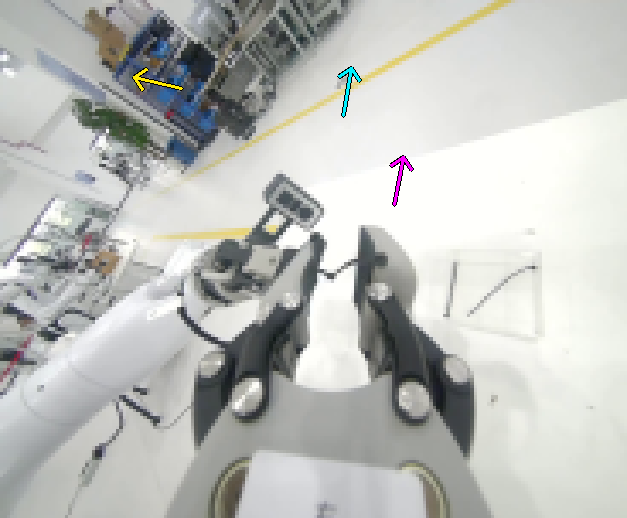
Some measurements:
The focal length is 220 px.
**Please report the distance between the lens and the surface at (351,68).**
2.27 m

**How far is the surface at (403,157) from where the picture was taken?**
1.41 m

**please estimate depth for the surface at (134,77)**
3.62 m

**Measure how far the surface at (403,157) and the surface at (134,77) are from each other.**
4.86 m

